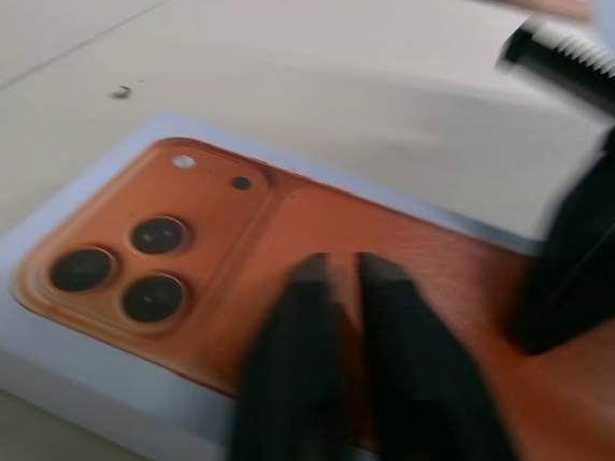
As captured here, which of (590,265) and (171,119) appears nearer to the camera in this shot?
(590,265)

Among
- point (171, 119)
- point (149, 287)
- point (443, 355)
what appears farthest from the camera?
point (171, 119)

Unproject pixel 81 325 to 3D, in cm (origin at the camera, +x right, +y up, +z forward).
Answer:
(-4.8, -2.0, 8.9)

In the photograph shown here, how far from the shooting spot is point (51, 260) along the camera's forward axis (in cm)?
10.0

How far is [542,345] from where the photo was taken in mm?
100

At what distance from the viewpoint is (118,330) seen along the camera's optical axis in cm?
8.8

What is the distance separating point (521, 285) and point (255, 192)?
0.257 ft

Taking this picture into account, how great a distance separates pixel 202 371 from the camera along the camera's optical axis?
83 mm

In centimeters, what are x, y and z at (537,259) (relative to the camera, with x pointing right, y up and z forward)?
(5.9, -0.7, 10.8)

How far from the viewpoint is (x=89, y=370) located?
0.277 ft

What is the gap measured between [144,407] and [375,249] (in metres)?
0.069

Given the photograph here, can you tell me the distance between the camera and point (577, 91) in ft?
0.451

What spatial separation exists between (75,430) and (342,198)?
92 millimetres

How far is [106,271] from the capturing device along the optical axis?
9.8 cm

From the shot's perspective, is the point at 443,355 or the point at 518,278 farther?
the point at 518,278

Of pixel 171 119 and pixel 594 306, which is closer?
pixel 594 306

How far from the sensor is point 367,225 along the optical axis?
0.404 feet

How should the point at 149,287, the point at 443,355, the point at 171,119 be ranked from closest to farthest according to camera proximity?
the point at 443,355, the point at 149,287, the point at 171,119

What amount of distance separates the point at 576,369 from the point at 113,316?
0.107m

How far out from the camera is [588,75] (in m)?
0.134

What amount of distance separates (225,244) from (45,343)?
0.045 m

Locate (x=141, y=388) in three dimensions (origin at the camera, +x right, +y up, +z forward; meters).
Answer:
(-0.032, -0.031, 0.081)

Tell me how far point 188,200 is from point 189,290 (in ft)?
0.104
